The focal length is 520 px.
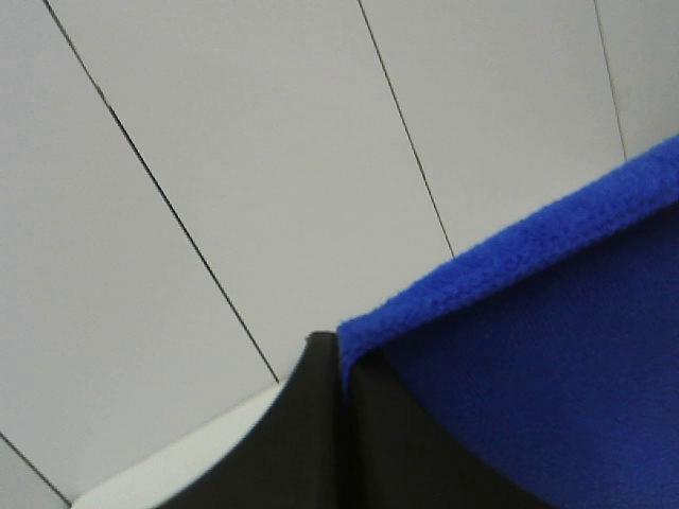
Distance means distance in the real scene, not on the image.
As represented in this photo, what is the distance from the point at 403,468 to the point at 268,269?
2.584 ft

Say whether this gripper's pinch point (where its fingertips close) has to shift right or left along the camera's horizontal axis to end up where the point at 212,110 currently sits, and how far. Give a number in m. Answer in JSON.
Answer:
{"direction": "left", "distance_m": 0.173}

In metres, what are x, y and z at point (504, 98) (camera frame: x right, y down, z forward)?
(0.287, -0.229, 0.903)

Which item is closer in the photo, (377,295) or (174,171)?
(174,171)

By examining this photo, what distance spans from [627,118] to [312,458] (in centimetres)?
113.5

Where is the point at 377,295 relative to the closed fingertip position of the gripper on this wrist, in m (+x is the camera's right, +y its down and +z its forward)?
(0.073, 0.085, 0.834)

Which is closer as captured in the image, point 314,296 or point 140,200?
point 140,200

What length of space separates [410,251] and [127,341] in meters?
0.491

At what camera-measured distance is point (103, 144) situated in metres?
0.691

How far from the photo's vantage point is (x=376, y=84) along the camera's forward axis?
809mm

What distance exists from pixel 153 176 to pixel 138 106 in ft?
0.317

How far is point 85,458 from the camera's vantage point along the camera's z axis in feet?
2.764

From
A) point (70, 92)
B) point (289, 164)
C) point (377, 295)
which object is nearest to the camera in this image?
point (70, 92)

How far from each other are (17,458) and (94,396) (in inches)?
5.69

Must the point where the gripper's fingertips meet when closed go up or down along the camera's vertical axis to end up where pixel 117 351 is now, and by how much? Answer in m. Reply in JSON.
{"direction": "down", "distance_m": 0.150}

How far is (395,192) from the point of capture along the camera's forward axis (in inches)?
34.97

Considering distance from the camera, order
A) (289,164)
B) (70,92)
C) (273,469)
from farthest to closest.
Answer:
1. (289,164)
2. (70,92)
3. (273,469)

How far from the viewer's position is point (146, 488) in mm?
837

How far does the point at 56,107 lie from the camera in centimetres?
65.9

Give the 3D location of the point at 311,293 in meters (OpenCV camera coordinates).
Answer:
(-0.044, 0.106, 0.893)

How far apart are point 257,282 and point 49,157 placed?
342 millimetres

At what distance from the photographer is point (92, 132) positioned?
682 mm

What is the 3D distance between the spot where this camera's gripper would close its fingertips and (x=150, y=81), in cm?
65.9

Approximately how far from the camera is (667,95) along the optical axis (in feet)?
3.423

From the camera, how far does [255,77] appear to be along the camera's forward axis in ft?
2.420

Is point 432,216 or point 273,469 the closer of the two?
point 273,469

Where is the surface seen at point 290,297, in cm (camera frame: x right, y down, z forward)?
(-7.9, 11.1, 87.9)
